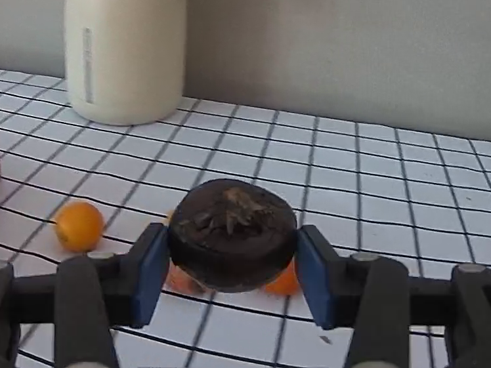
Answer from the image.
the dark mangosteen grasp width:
0.037 m.
